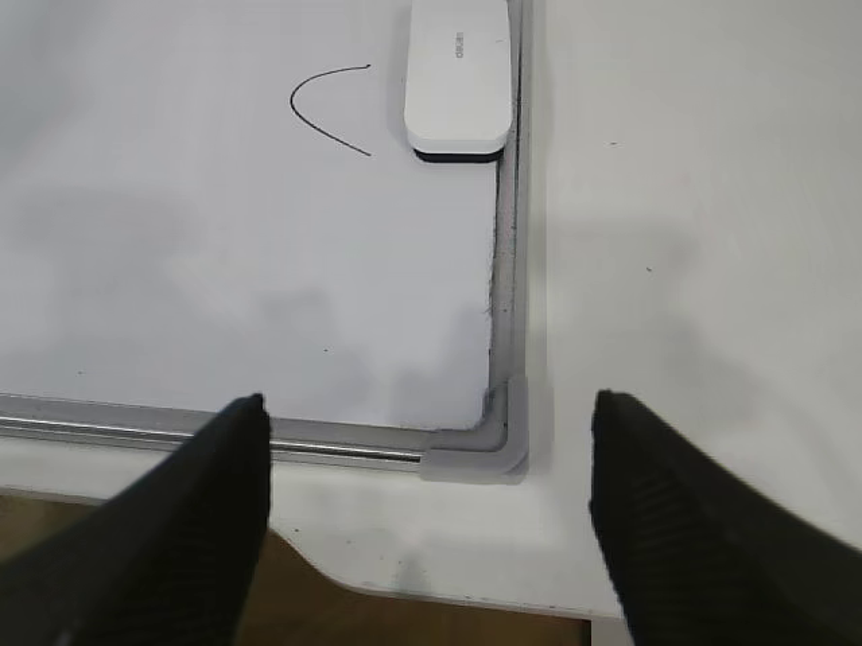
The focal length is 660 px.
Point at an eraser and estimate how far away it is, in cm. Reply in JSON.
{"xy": [461, 74], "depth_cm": 43.2}
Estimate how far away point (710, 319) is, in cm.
36.1
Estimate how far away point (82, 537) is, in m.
0.075
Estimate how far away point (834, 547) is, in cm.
7.4
